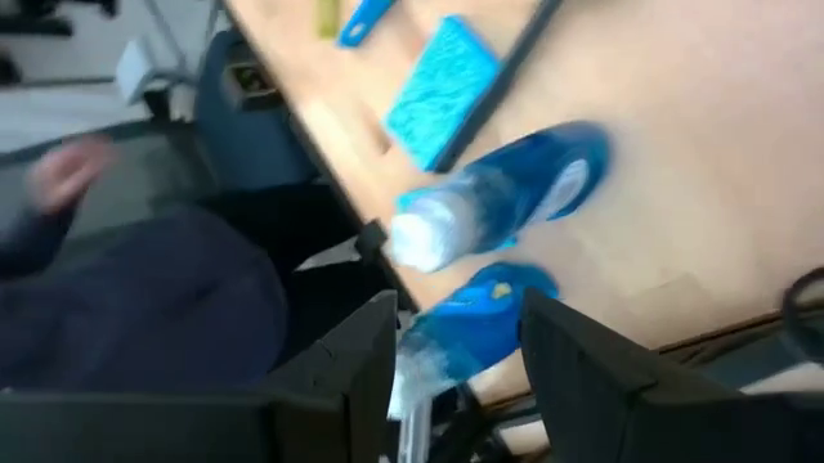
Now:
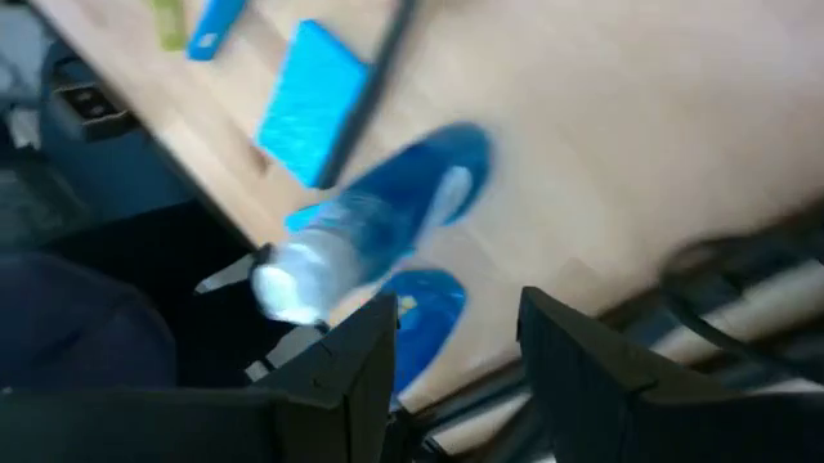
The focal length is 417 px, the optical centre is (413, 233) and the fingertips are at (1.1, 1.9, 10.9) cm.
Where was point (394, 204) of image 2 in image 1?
[516, 183]
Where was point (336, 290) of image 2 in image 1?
[459, 246]
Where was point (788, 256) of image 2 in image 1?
out of view
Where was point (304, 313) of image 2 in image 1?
[430, 259]
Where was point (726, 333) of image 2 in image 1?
out of view
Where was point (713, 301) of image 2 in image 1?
out of view
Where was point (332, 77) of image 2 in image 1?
[465, 69]
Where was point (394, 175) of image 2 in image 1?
[514, 156]
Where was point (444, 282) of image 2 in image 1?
[539, 277]
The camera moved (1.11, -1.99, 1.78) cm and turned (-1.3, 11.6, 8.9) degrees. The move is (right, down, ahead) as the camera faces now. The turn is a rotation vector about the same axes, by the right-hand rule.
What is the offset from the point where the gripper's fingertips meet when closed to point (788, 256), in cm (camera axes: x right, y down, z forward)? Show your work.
Same point in image 1: out of view, so can't triangulate
Depth ≈ 18.5 cm
Right of the camera ≈ 16.9 cm
Down from the camera ≈ 1.1 cm
From the fingertips = (right, down, depth) - fingertips = (16.9, 1.1, 18.5) - (1.1, 1.9, 10.9) = (15.8, -0.8, 7.6) cm
If I closed now, would that point be between the fingertips? no
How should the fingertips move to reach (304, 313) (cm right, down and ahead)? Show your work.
Same point in image 1: (430, 259)
Lens distortion: small
Corrected for the turn = (430, 259) rotated by (1.3, -11.6, -8.9) degrees = (348, 253)
Shift in y = 253 - 313 = -60 px
Pixels from centre = 253 - 233 = 20 px
Depth = (focal length × move down - pixels from centre × move ahead) / shift = (417 × (-1.99) - 20 × 1.78) / (-60) = (-829.83 - 35.6) / (-60) = -865.43 / (-60) = 14.4 cm
Right of the camera = (x - centre x) × depth / focal length = (304 - 413) × 14.4 / 417 = -3.8 cm
Down from the camera = (y - centre y) × depth / focal length = (313 - 233) × 14.4 / 417 = 2.8 cm
From the fingertips = (right, down, depth) - fingertips = (-3.8, 2.8, 14.4) - (1.1, 1.9, 10.9) = (-4.9, 0.9, 3.5) cm
If I closed now, would that point be between the fingertips? no
